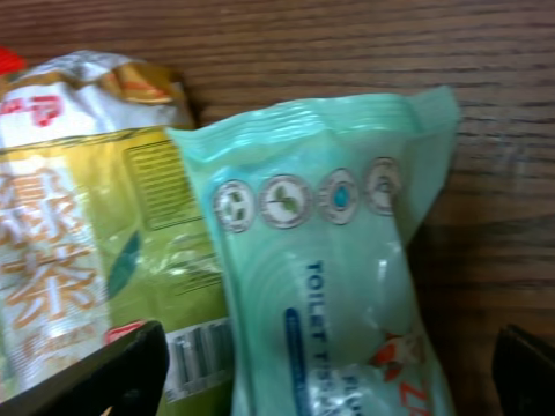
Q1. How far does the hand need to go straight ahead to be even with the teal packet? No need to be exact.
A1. 2 centimetres.

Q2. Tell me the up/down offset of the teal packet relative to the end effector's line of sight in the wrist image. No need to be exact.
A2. 4 centimetres up.

